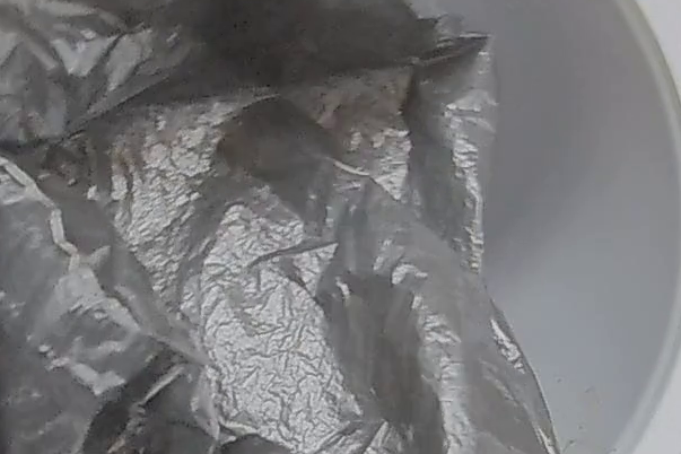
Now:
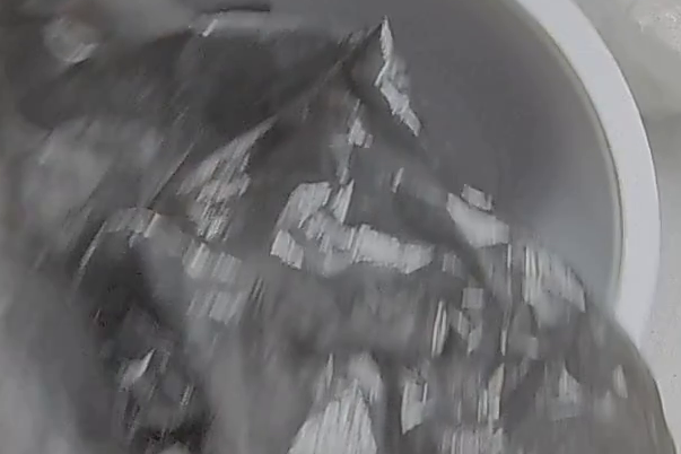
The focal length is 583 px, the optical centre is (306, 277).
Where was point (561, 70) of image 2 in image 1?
[617, 13]
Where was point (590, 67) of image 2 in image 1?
[658, 4]
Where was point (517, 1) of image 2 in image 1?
out of view
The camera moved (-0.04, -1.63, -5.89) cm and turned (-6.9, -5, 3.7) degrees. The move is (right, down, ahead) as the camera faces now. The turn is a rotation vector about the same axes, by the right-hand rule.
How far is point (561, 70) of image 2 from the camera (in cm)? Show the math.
Match in image 1: (617, 13)
Lens distortion: too large to triangulate
Depth ≈ 16.1 cm
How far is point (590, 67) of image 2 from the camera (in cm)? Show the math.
Match in image 1: (658, 4)
Lens distortion: too large to triangulate
Depth ≈ 15.2 cm
